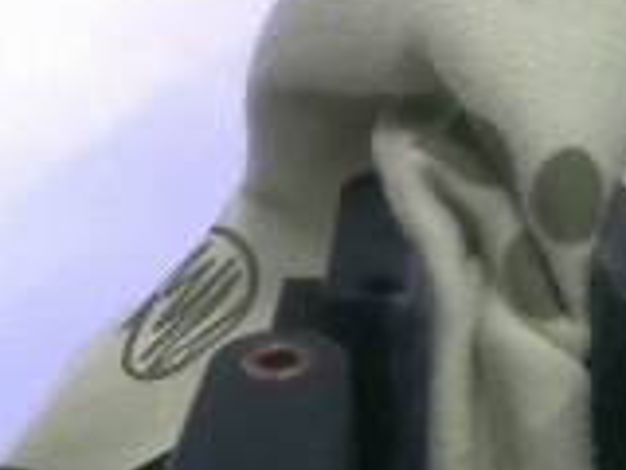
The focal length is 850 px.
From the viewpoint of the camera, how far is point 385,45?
0.329ft

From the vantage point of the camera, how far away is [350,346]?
86 millimetres

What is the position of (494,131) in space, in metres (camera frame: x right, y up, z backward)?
(0.020, 0.011, -0.094)

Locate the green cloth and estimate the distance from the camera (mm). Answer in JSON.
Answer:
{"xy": [510, 84], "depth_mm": 93}

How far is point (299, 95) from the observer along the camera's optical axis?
0.365 feet

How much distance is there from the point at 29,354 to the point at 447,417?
20.9 centimetres

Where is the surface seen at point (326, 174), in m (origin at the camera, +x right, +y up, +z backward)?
(0.002, 0.008, -0.119)

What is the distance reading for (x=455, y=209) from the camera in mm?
98

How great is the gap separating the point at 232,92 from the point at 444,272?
275mm

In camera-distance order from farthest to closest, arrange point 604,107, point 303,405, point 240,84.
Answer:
point 240,84 > point 604,107 > point 303,405

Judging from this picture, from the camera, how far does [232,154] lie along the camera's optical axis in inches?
13.23

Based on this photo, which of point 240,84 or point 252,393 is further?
point 240,84

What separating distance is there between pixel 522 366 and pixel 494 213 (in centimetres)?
1.8

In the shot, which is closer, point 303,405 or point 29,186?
point 303,405

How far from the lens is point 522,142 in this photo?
92 millimetres

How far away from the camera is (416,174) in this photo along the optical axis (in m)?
0.100

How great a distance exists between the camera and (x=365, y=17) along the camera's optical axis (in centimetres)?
10.1
